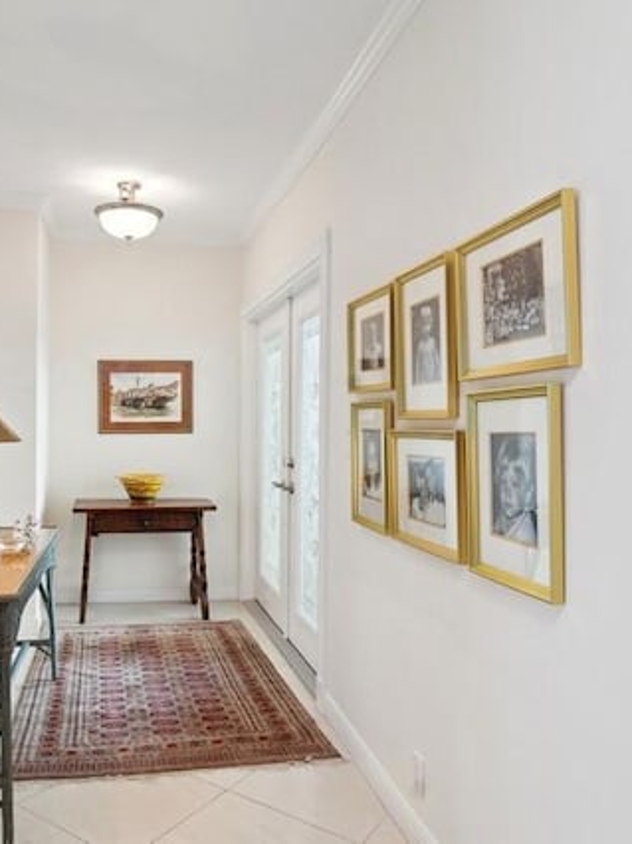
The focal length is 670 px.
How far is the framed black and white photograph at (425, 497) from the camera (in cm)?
196.9
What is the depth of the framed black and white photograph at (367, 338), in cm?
244.2
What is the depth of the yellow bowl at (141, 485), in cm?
469.1
